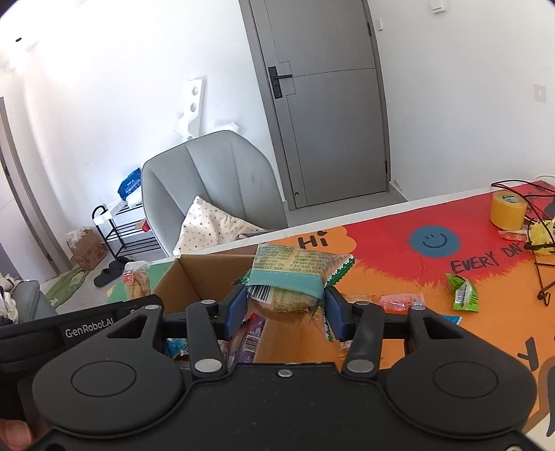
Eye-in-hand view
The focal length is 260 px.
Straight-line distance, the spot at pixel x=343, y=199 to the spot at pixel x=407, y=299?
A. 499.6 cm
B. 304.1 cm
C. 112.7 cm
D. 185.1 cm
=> D
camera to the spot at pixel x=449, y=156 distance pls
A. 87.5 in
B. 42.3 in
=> B
